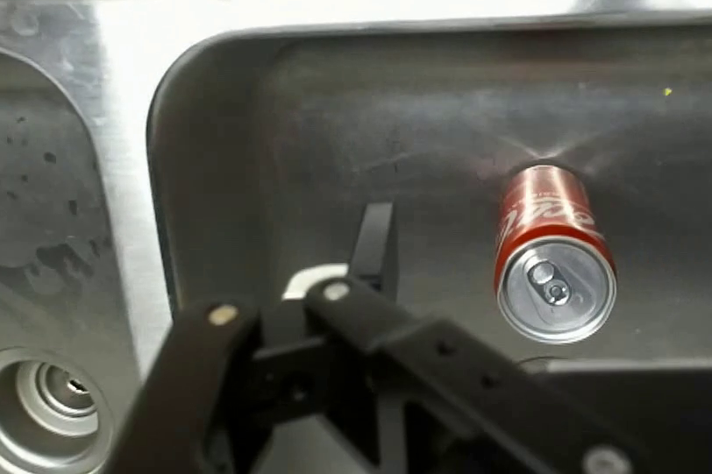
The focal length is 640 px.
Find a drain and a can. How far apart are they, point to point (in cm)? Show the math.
Drain: pixel (44, 409), depth ≈ 48.1 cm
Can: pixel (543, 215), depth ≈ 30.5 cm
Gap in the image plane ≈ 38.2 cm
Depth gap = 48.1 − 30.5 = 17.6 cm
Straight-line distance = √(gap in the image plane² + depth gap²) = √(38.2² + 17.6²) = 42.1 cm
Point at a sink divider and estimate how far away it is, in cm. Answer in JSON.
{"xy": [121, 194], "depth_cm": 27.4}
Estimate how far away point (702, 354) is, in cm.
39.9
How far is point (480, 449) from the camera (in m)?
0.079
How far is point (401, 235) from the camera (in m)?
0.397
